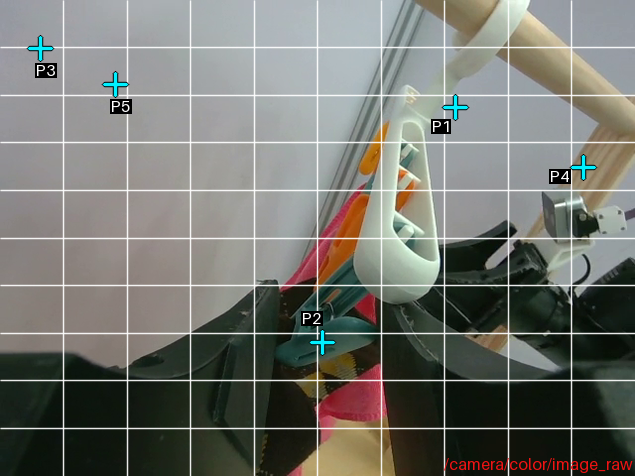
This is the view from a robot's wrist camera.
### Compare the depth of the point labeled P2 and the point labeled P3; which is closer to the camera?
the point labeled P2

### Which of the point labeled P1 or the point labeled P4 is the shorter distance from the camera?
the point labeled P4

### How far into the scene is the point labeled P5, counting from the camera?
297 millimetres

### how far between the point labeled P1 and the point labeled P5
515 millimetres

